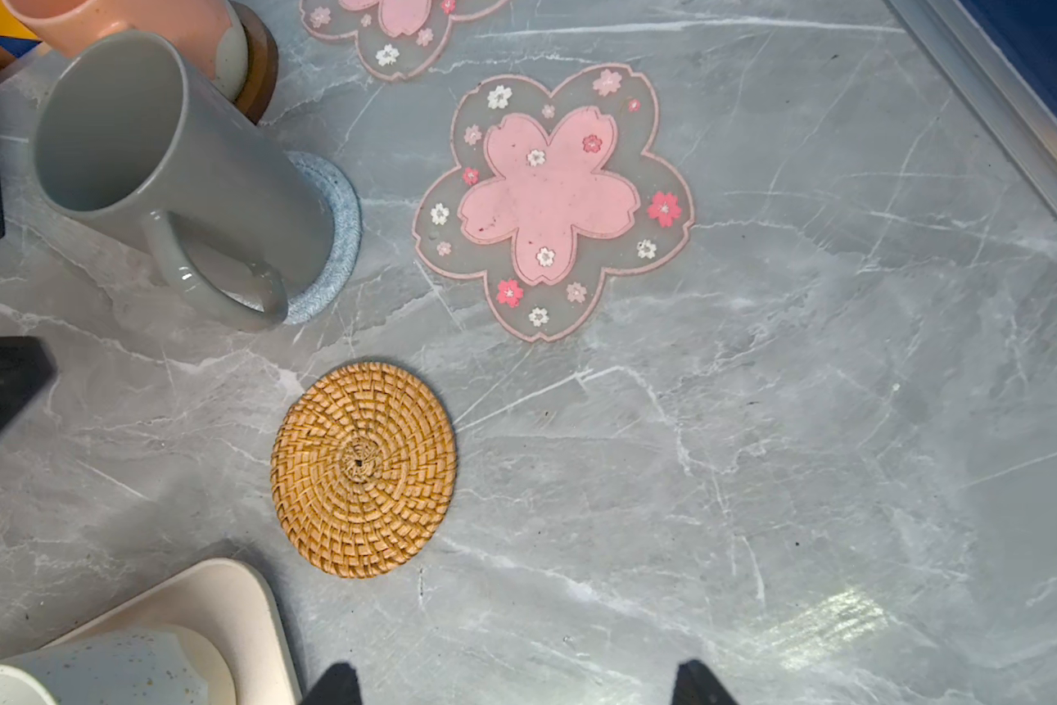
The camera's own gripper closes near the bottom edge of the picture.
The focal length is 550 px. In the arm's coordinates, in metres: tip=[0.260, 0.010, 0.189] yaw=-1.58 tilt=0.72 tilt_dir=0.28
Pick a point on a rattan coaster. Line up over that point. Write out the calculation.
Rattan coaster: at (362, 454)
Where the gripper would land: (602, 570)
Offset right in the image ≈ -0.127 m
Offset up in the image ≈ 0.055 m
Image right, in the arm's axes = (cos(yaw), sin(yaw)) = (cos(-1.58), sin(-1.58)) = (-0.009, -1.000)
Image up, in the arm's axes = (-sin(yaw), cos(yaw)) = (1.000, -0.009)
Move = offset right * image right + offset up * image up = -0.127 * (-0.009, -1.000) + 0.055 * (1.000, -0.009) = (0.056, 0.127) m
New position = tip + move = (0.260, 0.010) + (0.056, 0.127) = (0.316, 0.137) m
Length of the move = sqrt(0.056^2 + 0.127^2) = 0.139 m
Lined up already (within 0.02 m)? 0.139 >= 0.02, so no
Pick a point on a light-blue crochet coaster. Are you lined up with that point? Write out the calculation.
Light-blue crochet coaster: at (340, 205)
Where the gripper would land: (602, 570)
Offset right in the image ≈ -0.148 m
Offset up in the image ≈ 0.196 m
Image right, in the arm's axes = (cos(yaw), sin(yaw)) = (cos(-1.58), sin(-1.58)) = (-0.009, -1.000)
Image up, in the arm's axes = (-sin(yaw), cos(yaw)) = (1.000, -0.009)
Move = offset right * image right + offset up * image up = -0.148 * (-0.009, -1.000) + 0.196 * (1.000, -0.009) = (0.197, 0.146) m
New position = tip + move = (0.260, 0.010) + (0.197, 0.146) = (0.457, 0.156) m
Length of the move = sqrt(0.197^2 + 0.146^2) = 0.245 m
Lined up (within 0.02 m)? 0.245 >= 0.02, so no
